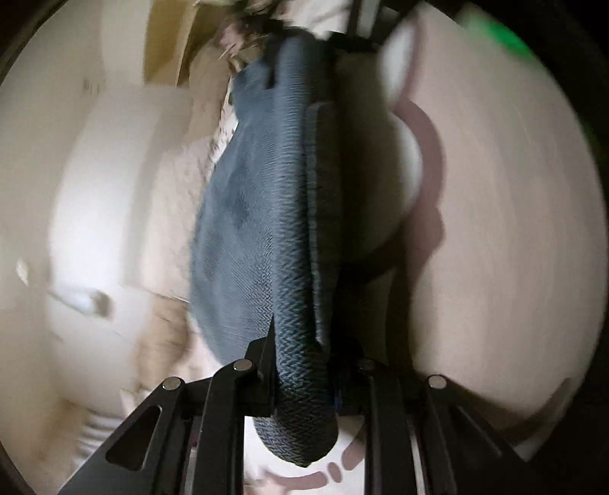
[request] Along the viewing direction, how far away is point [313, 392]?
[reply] 70 millimeters
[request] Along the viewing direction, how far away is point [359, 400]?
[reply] 64 millimeters
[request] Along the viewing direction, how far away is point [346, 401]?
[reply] 64 millimeters
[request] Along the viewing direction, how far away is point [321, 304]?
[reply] 77 millimeters
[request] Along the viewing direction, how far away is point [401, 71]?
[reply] 85 millimeters
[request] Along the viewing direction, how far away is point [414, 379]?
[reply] 70 millimeters
